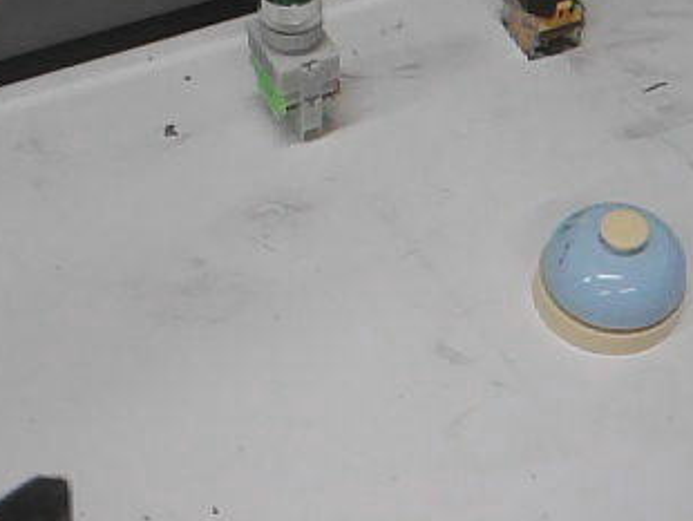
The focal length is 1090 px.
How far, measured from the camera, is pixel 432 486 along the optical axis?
40.1 cm

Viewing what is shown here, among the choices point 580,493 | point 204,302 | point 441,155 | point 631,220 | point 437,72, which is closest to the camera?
point 580,493

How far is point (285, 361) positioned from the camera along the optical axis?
43.6 cm

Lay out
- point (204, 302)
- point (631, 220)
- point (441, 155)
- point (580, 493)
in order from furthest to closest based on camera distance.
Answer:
1. point (441, 155)
2. point (204, 302)
3. point (631, 220)
4. point (580, 493)

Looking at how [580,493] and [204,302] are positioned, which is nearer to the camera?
[580,493]

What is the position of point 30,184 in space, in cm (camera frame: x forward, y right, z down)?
(49.4, -13.7, -3.3)

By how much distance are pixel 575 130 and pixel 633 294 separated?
0.120m

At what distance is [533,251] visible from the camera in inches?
18.52

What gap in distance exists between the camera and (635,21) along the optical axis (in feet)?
1.841

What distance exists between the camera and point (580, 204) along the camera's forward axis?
486 millimetres

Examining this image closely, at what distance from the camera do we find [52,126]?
1.691 ft

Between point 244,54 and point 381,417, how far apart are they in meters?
0.213

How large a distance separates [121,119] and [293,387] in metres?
0.166

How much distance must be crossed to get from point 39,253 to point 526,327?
20.5cm

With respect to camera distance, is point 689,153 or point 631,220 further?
point 689,153

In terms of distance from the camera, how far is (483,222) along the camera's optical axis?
0.480 m

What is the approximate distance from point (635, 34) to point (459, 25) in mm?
90

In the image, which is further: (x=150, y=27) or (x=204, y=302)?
(x=150, y=27)

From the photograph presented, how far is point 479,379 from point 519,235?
0.077 metres

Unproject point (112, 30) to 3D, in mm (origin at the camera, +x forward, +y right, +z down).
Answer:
(548, -112, -111)

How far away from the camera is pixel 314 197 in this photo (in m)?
0.489

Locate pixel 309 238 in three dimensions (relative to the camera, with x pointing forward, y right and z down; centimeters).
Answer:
(47.5, -1.6, -1.0)

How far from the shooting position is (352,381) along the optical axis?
0.430 m
